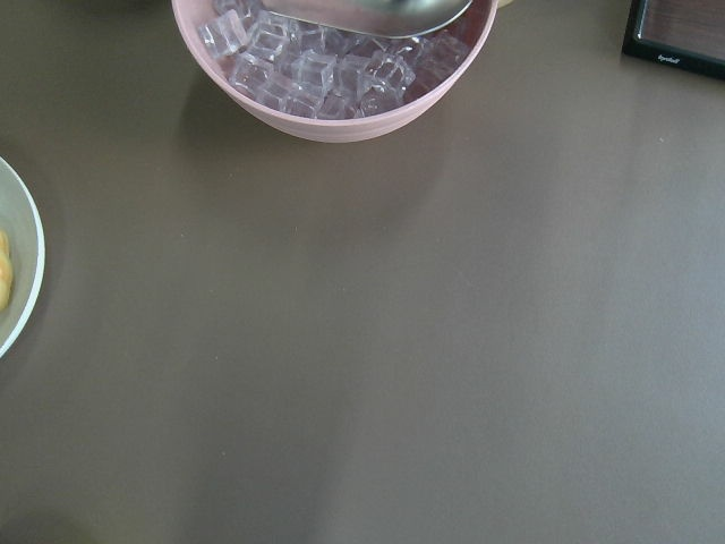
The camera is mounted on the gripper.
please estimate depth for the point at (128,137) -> 39.6 centimetres
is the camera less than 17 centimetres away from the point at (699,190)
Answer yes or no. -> no
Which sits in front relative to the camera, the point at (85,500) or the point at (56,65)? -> the point at (85,500)
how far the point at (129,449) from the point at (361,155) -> 26.3 centimetres
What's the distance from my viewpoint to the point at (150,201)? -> 38.7 centimetres
